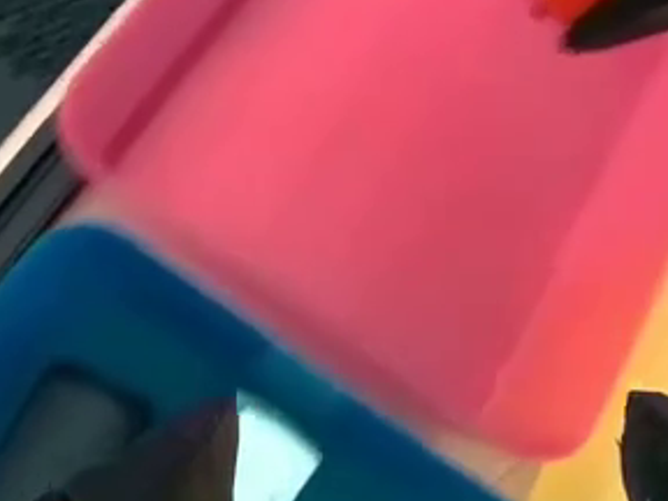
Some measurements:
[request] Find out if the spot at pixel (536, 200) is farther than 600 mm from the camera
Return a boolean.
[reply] False
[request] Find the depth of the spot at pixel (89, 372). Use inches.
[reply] About 8.5 in
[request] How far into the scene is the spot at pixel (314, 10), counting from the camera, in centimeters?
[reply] About 30.1 cm
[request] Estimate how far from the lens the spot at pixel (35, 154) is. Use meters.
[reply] About 0.253 m
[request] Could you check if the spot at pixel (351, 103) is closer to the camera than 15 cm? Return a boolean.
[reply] False
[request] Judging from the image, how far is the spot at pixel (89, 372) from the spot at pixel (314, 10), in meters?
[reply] About 0.167 m
